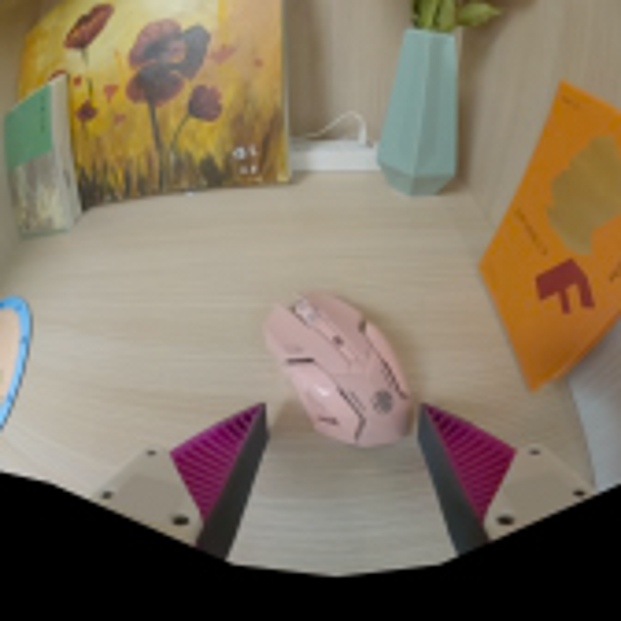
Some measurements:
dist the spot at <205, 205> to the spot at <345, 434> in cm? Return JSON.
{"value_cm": 30.9}
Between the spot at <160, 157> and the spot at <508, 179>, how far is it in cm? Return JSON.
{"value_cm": 41.0}
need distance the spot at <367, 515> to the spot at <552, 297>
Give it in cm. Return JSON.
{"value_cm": 18.1}
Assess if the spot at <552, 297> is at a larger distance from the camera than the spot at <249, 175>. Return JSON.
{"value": false}
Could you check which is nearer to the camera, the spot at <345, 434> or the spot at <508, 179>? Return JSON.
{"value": "spot at <345, 434>"}
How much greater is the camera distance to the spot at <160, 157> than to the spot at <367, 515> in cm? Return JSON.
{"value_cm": 18.8}
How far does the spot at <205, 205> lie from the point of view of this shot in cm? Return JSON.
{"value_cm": 36.4}
